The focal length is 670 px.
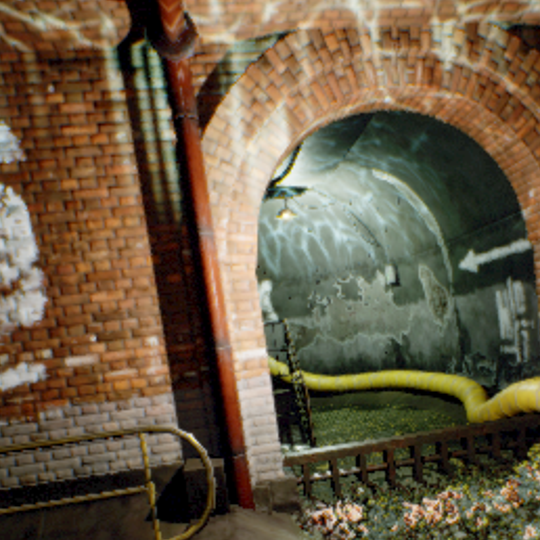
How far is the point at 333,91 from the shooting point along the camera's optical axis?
6.82 meters

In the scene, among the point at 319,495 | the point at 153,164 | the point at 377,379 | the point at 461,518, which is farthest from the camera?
the point at 377,379

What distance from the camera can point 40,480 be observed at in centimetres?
620

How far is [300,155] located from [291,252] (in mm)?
4939

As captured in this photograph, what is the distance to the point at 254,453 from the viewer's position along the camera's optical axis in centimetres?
641

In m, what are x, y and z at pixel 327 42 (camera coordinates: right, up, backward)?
(0.58, 2.02, -6.70)

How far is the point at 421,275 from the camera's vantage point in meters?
13.4

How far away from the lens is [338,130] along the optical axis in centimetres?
1006

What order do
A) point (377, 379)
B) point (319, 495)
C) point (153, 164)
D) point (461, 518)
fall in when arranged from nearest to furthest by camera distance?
1. point (461, 518)
2. point (153, 164)
3. point (319, 495)
4. point (377, 379)

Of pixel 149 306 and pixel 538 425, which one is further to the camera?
pixel 538 425

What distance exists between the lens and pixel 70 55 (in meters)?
6.65

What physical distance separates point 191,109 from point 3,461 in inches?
140

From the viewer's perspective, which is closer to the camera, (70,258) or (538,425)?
(70,258)

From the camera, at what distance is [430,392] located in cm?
1286

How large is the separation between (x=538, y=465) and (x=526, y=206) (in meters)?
2.90

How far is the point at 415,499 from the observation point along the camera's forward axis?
6.87m

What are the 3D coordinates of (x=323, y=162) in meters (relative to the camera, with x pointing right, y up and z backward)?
(0.96, 1.71, -11.76)

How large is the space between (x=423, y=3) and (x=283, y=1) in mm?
1279

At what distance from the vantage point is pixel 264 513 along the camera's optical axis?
19.8 ft

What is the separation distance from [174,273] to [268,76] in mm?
1983

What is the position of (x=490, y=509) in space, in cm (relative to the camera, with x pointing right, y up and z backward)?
(218, -235, -610)

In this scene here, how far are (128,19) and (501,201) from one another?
5474 mm

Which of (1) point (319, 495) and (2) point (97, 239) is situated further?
(1) point (319, 495)
